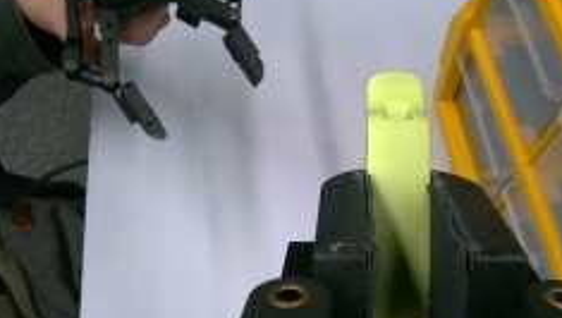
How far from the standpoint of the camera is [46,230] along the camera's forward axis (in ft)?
1.86

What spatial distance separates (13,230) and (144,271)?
0.20 metres

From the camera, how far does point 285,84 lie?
1.696 feet

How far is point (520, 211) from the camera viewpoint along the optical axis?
0.34m

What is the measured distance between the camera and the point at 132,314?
0.42 m

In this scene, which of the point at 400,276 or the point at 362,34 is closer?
the point at 400,276

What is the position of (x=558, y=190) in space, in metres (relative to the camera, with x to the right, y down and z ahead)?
(0.170, 0.019, 0.299)

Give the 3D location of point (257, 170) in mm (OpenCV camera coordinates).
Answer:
(-20, 11, 475)

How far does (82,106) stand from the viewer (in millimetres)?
1268

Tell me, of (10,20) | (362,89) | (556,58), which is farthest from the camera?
(362,89)

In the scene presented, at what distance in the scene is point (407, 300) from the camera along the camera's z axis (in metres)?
0.09

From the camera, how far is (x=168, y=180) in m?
0.48

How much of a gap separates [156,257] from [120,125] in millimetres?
134

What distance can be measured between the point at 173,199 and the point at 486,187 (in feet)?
0.88

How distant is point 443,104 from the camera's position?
470 mm

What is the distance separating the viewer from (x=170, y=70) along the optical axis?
53.1cm

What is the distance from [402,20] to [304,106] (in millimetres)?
152

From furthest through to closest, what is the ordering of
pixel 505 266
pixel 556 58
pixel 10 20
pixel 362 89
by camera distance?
pixel 362 89 → pixel 10 20 → pixel 556 58 → pixel 505 266

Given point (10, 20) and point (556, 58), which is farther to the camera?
point (10, 20)

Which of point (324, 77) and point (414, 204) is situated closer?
point (414, 204)

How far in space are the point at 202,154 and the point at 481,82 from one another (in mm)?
252

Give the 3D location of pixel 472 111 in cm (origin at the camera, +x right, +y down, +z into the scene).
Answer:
(16.2, -4.1, 42.5)

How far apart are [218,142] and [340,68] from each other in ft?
0.47
